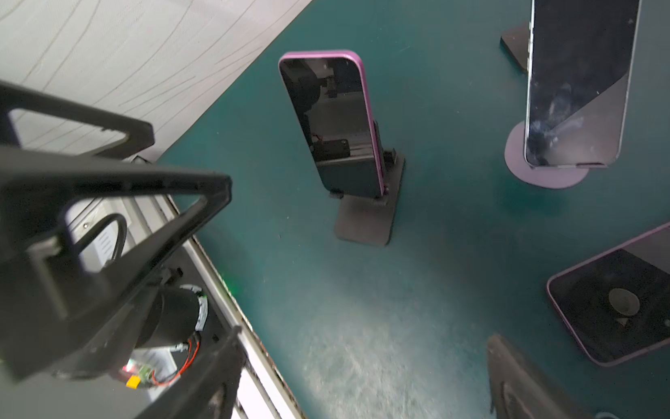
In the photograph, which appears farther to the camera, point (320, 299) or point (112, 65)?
point (112, 65)

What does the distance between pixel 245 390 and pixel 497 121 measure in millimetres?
412

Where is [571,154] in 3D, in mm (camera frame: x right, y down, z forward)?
(209, -46, 218)

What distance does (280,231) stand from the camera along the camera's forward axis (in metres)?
0.376

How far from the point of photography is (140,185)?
11.1 cm

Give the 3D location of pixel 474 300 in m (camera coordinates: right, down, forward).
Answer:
(0.140, 0.084, 0.263)

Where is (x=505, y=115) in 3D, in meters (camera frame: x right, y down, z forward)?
(0.209, -0.108, 0.310)

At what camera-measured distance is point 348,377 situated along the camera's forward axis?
28.7 cm

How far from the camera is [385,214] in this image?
319 mm

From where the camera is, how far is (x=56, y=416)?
0.401 metres

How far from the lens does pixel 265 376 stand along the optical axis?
32.0 centimetres

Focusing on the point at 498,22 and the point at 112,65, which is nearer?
the point at 498,22

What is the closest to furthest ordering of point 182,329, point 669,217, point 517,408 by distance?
point 517,408 → point 669,217 → point 182,329

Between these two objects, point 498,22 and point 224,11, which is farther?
point 224,11

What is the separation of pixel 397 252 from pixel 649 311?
218 millimetres

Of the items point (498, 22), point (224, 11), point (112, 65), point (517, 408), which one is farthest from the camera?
point (224, 11)

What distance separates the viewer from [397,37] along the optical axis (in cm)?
41.5

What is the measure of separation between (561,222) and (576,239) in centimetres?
1.9

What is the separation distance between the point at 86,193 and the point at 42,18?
0.464 metres

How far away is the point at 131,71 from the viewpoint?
1.512 ft

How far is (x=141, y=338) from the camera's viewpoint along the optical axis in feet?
0.930

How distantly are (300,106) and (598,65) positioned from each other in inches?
9.62

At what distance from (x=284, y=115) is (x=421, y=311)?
341 mm
